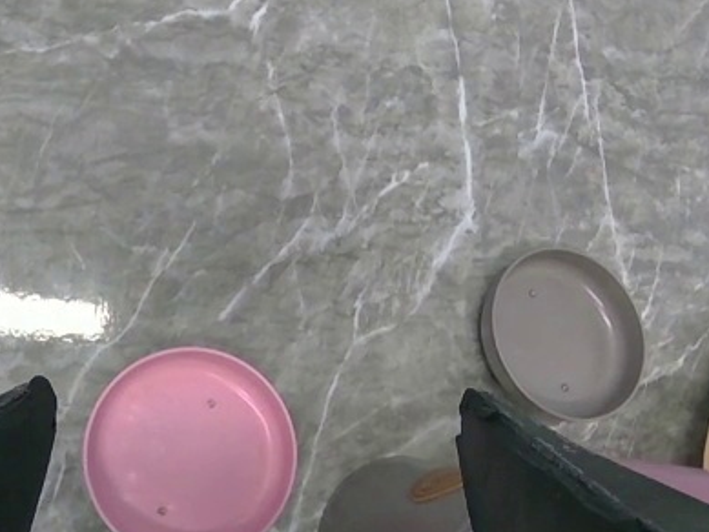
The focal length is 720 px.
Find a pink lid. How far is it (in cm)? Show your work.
Position in the image: (188, 450)
Edges: (114, 380), (265, 531)
Apparent span = sqrt((265 - 114)^2 + (531 - 380)^2) = 214 px
Real span: about 11.4 cm
Depth = focal length * real span / apparent span = 720 * 11.4 / 214 = 38.4 cm
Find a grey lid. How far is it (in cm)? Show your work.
Position in the image: (562, 332)
Edges: (502, 274), (625, 397)
Apparent span = sqrt((625 - 502)^2 + (397 - 274)^2) = 174 px
Real span: about 11.2 cm
Depth = focal length * real span / apparent span = 720 * 11.2 / 174 = 46.3 cm
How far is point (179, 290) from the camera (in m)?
0.407
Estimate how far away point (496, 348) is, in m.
0.438
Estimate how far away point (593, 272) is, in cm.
46.7
